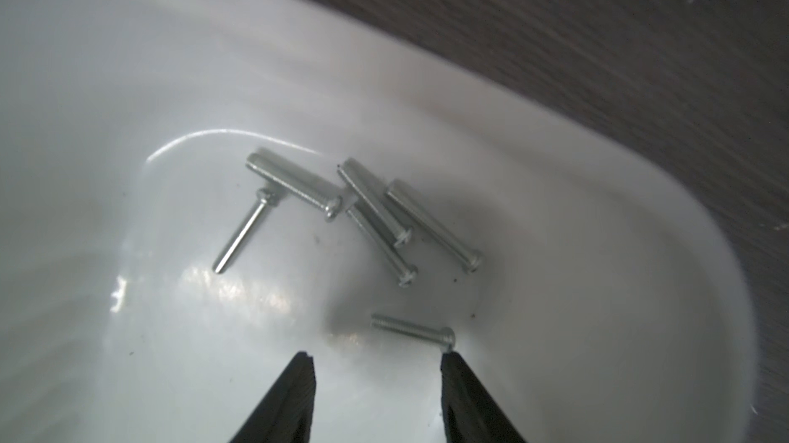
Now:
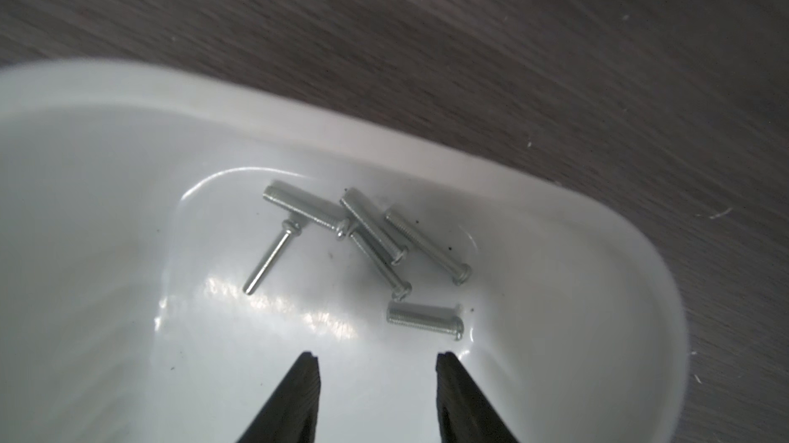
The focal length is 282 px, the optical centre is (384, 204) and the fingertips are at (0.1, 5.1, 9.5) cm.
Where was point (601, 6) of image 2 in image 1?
out of view
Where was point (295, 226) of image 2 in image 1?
[272, 196]
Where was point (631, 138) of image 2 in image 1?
[690, 136]
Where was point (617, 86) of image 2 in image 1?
[677, 77]
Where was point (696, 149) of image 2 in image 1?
[763, 151]
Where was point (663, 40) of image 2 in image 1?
[731, 27]
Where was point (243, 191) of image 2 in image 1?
[222, 158]
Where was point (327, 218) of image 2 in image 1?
[316, 194]
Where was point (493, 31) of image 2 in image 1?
[542, 12]
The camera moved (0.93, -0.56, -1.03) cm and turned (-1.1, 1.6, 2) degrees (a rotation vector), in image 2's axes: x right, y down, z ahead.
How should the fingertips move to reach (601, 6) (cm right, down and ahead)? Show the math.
Match in image 1: out of view, so can't triangulate
Depth: about 11.2 cm
Right of the camera: about 8.7 cm
Down from the camera: about -7.3 cm
Offset = (right, down, depth) - fingertips = (8.7, -7.3, 11.2) - (0.1, 5.1, 9.5) = (8.6, -12.4, 1.7) cm
If I closed now, would that point be between the fingertips? no
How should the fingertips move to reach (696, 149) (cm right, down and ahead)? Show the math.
Match in image 1: (763, 151)
Lens distortion: small
Corrected for the turn = (763, 151) rotated by (1.1, -1.6, -2) degrees = (741, 135)
Shift in x = 741 - 696 = 45 px
Pixels from centre = 741 - 384 = 357 px
Depth = (focal length * move right - pixels from centre * move ahead) / shift = (282 * 0.93 - 357 * (-1.03)) / 45 = (262.26 - (-367.71)) / 45 = 629.97 / 45 = 14.0 cm
Right of the camera: about 15.6 cm
Down from the camera: about -2.6 cm
Offset = (right, down, depth) - fingertips = (15.6, -2.6, 14.0) - (0.1, 5.1, 9.5) = (15.5, -7.7, 4.5) cm
If I closed now, would that point be between the fingertips? no
